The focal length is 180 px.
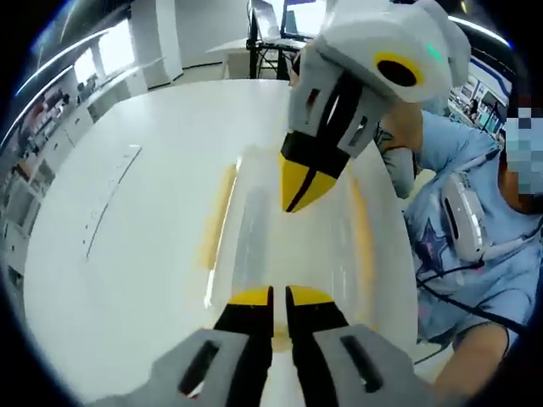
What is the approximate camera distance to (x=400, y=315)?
168 mm

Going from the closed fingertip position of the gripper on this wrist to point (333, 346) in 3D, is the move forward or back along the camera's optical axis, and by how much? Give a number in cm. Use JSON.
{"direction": "back", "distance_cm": 7.9}

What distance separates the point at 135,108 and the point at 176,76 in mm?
3801

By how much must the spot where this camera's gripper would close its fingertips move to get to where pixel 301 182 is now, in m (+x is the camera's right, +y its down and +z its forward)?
(0.023, -0.066, 0.015)

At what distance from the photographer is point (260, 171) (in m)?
0.297

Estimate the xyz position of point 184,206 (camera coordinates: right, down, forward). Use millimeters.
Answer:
(-143, 6, 254)

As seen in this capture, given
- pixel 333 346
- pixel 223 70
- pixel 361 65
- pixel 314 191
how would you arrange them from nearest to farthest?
pixel 333 346 → pixel 361 65 → pixel 314 191 → pixel 223 70

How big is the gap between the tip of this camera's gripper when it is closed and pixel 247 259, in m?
0.099

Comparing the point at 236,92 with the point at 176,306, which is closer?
the point at 176,306

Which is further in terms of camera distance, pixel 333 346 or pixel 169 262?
pixel 169 262

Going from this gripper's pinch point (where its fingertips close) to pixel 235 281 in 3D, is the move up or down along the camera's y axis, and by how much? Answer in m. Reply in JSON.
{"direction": "down", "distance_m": 0.046}

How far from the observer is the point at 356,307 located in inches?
7.15

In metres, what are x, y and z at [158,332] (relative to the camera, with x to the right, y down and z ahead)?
(-0.152, 0.169, 0.146)

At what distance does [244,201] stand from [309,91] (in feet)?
0.618

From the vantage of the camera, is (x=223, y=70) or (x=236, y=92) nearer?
(x=236, y=92)

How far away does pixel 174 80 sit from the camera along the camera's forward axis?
281.6 centimetres

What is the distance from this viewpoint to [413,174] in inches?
26.86

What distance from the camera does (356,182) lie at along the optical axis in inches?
11.59

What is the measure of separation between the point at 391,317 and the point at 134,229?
0.412 meters

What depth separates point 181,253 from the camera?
0.213 meters

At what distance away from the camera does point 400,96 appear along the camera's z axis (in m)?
0.083

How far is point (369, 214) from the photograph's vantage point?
0.854 ft

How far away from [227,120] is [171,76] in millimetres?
4070

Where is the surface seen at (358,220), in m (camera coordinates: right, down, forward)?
(0.126, 0.027, 0.253)

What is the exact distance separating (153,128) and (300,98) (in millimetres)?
476

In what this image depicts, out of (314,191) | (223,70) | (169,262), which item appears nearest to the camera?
(314,191)

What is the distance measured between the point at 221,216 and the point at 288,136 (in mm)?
165
